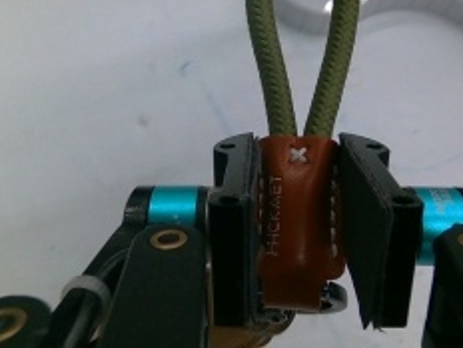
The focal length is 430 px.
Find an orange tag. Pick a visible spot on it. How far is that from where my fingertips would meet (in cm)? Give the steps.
Where the fingertips would meet: pixel (292, 178), depth: about 11.4 cm
Orange tag: pixel (300, 263), depth: about 9.6 cm
Forward = object depth - fingertip depth = 9.6 - 11.4 = -1.8 cm
Right of the fingertips: about 0.0 cm
Down from the fingertips: about 1.8 cm
Distance = sqrt(forward^2 + right^2 + down^2) = sqrt((-1.8)^2 + 0.0^2 + 1.8^2) = 2.5 cm
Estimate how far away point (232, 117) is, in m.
0.201
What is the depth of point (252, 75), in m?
0.211
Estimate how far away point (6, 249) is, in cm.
16.4
